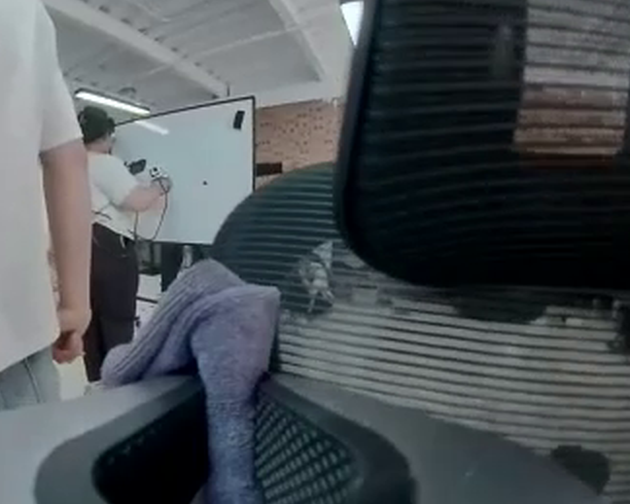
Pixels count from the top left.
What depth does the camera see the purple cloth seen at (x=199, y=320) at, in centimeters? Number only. 8.9
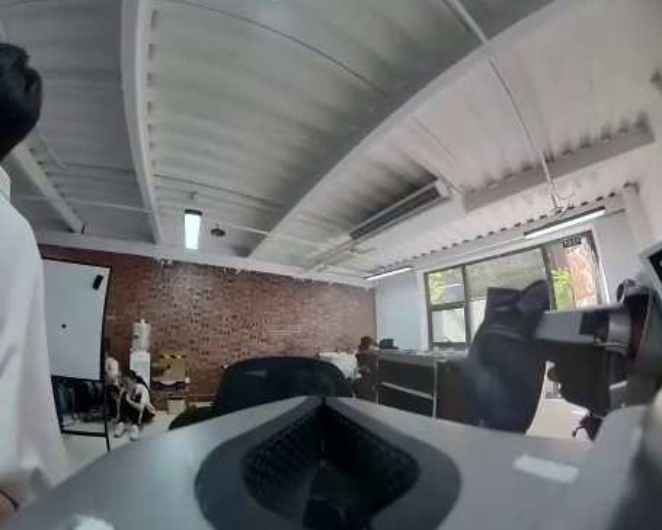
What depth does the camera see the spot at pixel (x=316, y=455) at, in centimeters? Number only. 8.4
